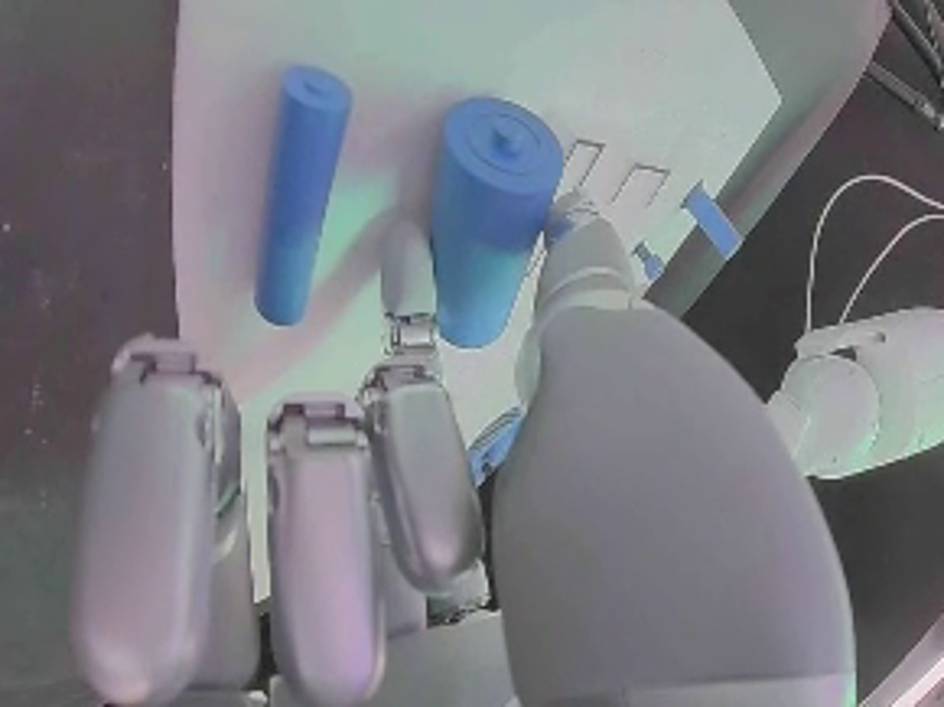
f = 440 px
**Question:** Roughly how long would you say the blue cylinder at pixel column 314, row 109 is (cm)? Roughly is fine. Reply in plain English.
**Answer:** At its longest, the blue cylinder at pixel column 314, row 109 measures roughly 5 cm.

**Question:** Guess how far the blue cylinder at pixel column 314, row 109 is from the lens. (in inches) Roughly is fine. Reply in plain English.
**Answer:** The distance from the camera to the blue cylinder at pixel column 314, row 109 is 3 in.

